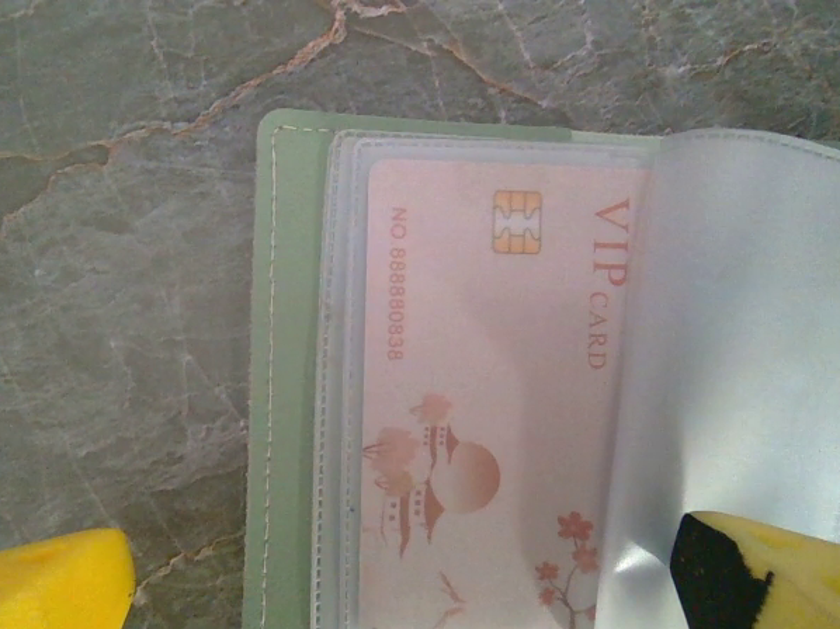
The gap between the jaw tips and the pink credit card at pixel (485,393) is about 1.2 inches.
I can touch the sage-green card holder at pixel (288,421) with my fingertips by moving 0.8 inches left, 0.6 inches up and 0.6 inches forward.
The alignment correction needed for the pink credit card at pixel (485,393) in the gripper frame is 0.6 inches right and 0.8 inches up.
